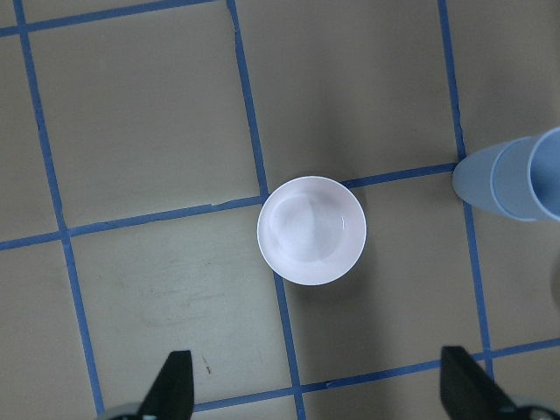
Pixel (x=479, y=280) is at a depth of fifty centimetres.
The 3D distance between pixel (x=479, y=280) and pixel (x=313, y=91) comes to thirty-one centimetres.
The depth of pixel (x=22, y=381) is forty-nine centimetres.
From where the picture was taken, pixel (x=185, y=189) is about forty-eight centimetres away.
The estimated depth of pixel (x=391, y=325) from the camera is fifty centimetres.
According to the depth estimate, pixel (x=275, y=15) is forty-seven centimetres from the camera.
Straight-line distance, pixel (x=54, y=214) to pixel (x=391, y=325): forty-three centimetres.
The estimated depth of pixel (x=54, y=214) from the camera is forty-eight centimetres.
